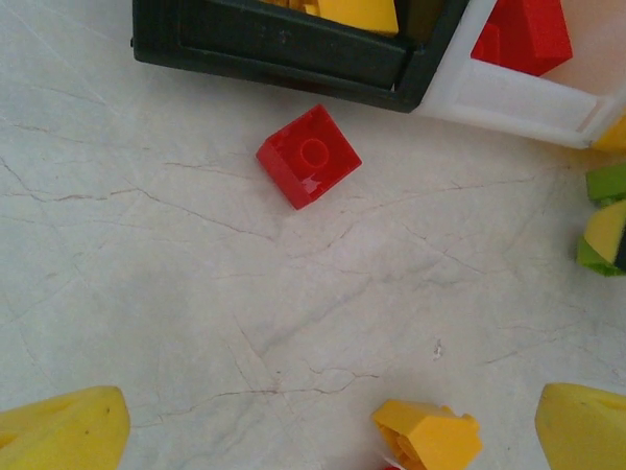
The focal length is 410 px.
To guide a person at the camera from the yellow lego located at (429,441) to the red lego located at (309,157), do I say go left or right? left
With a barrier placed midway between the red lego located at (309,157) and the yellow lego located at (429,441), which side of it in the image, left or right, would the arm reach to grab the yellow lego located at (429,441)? right
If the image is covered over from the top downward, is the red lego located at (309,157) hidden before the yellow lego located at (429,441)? yes
